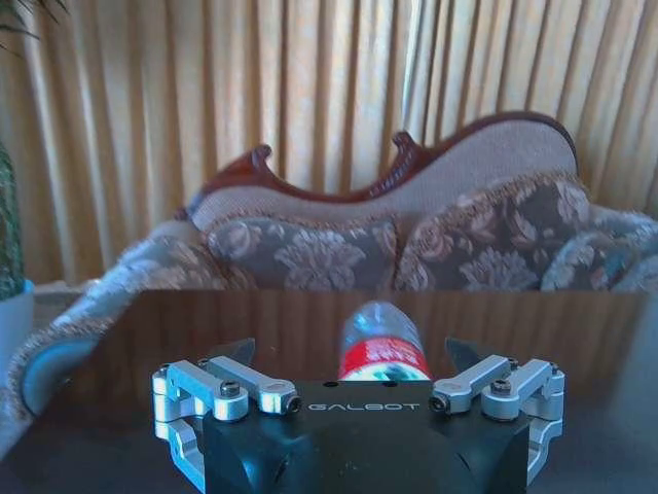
Q1. camera to pixel <592, 76> distance pls
A. 2.19 metres
B. 1.03 metres
A1. A

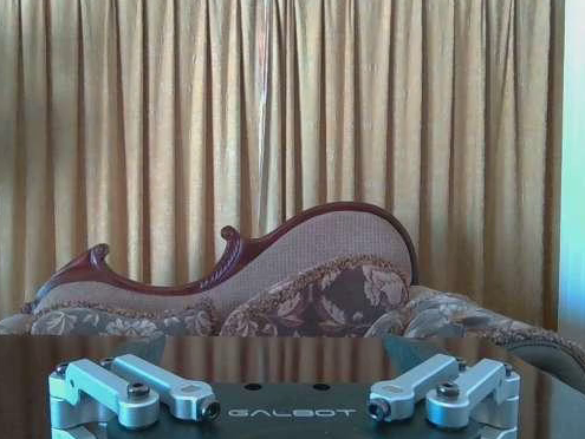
Q2. camera to pixel <379, 273> distance pls
A. 0.65 metres
B. 1.75 metres
C. 2.88 metres
D. 1.07 metres
A2. B

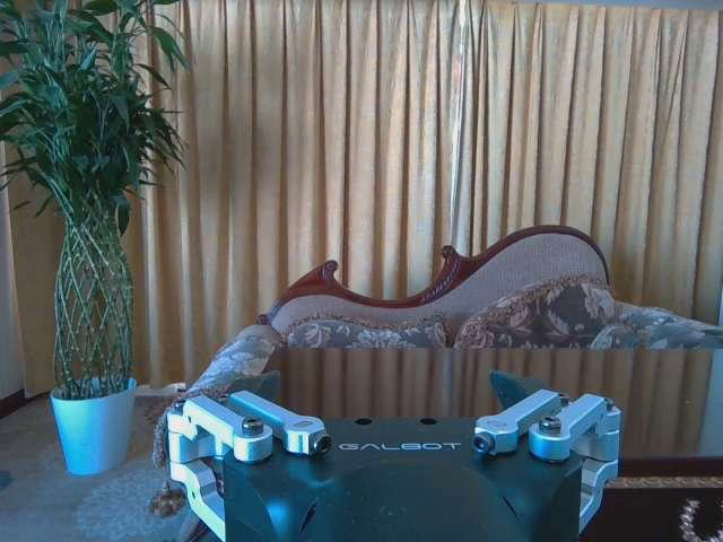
Q3. camera to pixel <381, 252> distance pls
A. 2.65 metres
B. 0.42 metres
C. 0.77 metres
D. 1.43 metres
A3. A

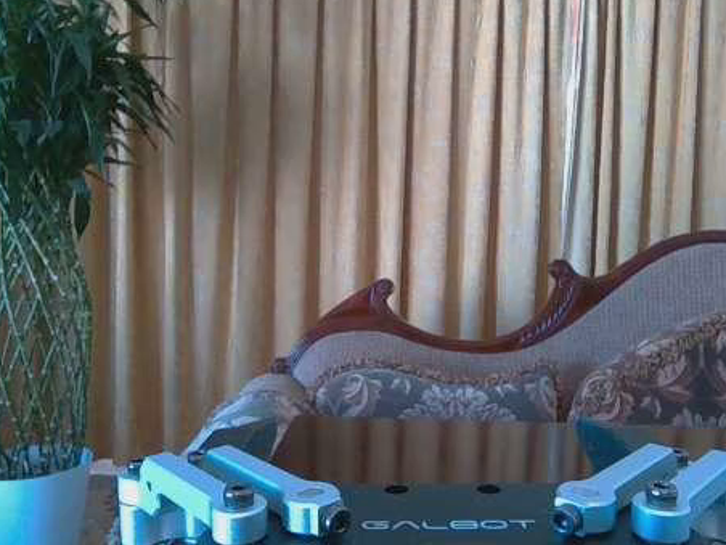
Q4. camera to pixel <230, 283> distance pls
A. 2.58 metres
B. 1.32 metres
A4. A

